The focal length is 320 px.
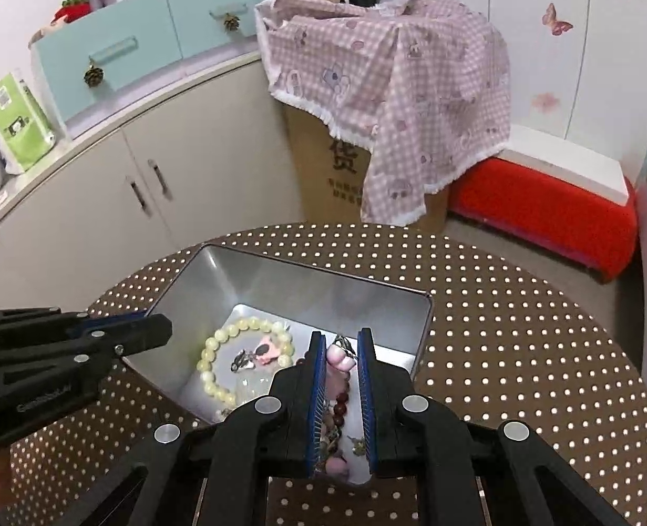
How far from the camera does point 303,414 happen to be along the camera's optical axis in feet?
0.251

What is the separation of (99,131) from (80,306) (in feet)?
1.424

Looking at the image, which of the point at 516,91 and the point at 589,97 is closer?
the point at 589,97

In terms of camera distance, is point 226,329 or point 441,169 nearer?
point 226,329

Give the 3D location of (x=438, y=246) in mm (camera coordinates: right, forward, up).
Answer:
(95, 258, 13)

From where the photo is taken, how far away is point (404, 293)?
154 millimetres

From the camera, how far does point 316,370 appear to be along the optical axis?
0.094 meters

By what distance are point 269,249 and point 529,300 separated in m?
0.220

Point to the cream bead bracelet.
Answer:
(218,363)

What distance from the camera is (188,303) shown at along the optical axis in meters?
0.191

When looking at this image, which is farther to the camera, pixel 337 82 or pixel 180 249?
pixel 180 249

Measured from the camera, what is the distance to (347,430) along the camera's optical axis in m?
0.166

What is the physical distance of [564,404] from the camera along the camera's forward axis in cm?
14.9

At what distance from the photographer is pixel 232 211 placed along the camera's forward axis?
3.247 ft

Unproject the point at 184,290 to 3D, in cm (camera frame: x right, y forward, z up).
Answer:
(-8.5, 18.5, -1.7)

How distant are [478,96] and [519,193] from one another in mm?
385

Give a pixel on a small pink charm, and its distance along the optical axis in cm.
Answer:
[343,361], 19.3 cm

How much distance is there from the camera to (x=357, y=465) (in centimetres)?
15.3

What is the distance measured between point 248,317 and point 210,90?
0.763 meters
